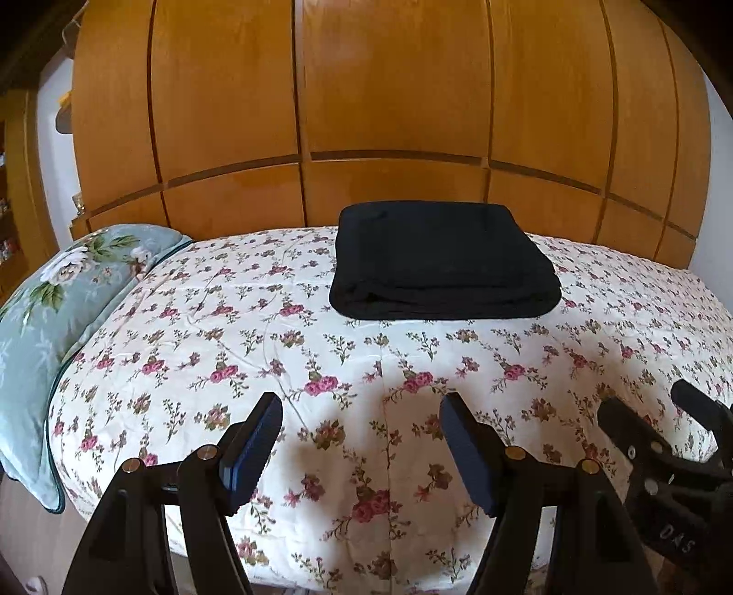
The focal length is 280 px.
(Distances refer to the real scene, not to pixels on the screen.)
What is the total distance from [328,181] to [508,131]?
407mm

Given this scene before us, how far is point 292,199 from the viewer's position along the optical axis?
1.838 feet

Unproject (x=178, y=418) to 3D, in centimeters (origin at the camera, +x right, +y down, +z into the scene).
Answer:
(-16.4, 9.1, 20.4)

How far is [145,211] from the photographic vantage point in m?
0.549

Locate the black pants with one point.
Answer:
[440, 263]

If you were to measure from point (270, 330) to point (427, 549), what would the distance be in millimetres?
262

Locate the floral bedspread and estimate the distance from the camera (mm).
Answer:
(320, 347), 282 mm

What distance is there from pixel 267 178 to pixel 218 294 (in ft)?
1.007

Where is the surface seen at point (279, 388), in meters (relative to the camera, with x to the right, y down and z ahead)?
(-0.072, 0.063, 0.238)

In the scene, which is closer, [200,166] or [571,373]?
[571,373]

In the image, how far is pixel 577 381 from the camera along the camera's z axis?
0.221 meters

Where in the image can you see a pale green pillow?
[50,293]

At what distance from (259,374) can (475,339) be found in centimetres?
22.5

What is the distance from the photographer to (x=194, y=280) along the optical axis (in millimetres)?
408

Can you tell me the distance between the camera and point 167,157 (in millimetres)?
474

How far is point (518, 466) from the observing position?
6.5cm

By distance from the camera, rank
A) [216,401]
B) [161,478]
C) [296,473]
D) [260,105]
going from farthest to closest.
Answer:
1. [260,105]
2. [216,401]
3. [296,473]
4. [161,478]

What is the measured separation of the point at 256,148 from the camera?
0.487m

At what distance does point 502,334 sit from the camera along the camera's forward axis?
291 millimetres

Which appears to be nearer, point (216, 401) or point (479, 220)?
point (216, 401)
